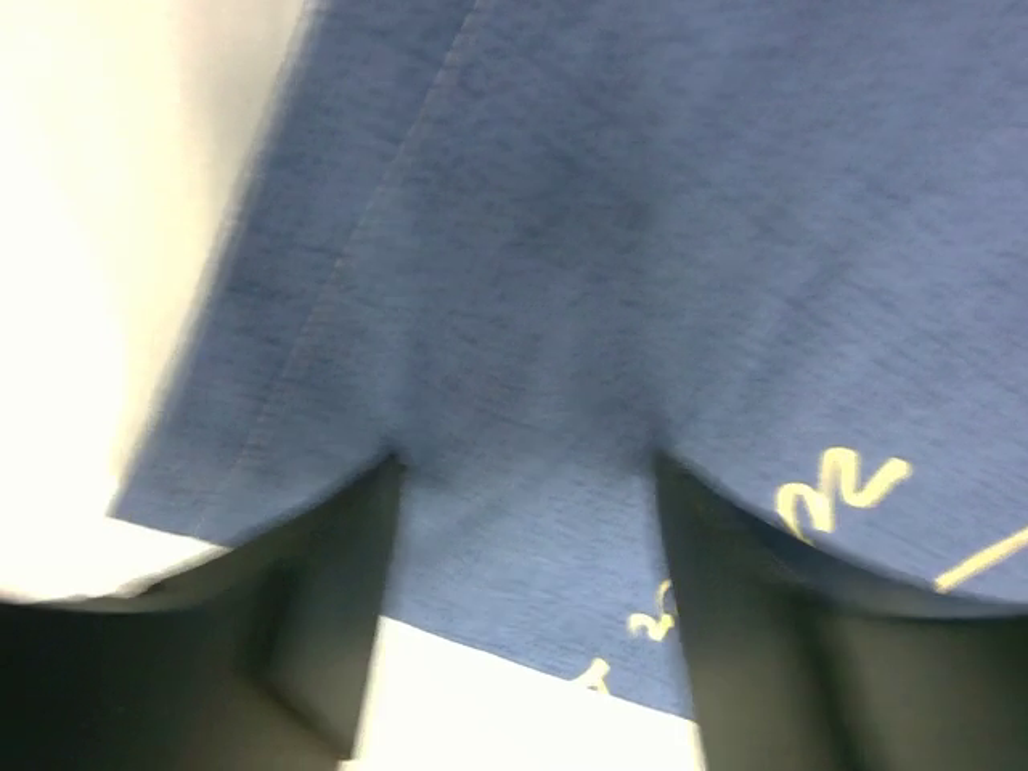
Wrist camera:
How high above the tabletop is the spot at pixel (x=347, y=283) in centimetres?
Approx. 0.0 centimeters
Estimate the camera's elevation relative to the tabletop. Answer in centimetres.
Approx. 10.8 centimeters
